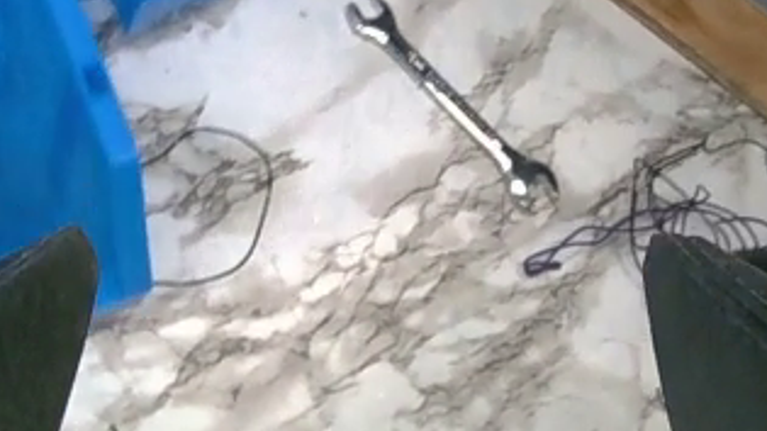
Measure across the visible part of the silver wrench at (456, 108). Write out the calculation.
Actual size ≈ 14.0 cm
Endpoints: (353, 3), (537, 190)
Size in the image = √((537 − 353)² + (190 − 3)²) = 262 px
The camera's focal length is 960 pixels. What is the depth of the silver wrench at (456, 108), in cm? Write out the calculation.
Depth = focal length × actual size ÷ size in the image = 960 × 14.0 ÷ 262 = 51.3 cm
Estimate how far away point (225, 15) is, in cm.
47.6
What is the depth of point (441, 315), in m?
0.47
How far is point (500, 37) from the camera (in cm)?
54.1
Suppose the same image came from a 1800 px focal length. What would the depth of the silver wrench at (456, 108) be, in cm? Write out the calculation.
Depth = focal length × actual size ÷ size in the image = 1800 × 14.0 ÷ 262 = 96.2 cm
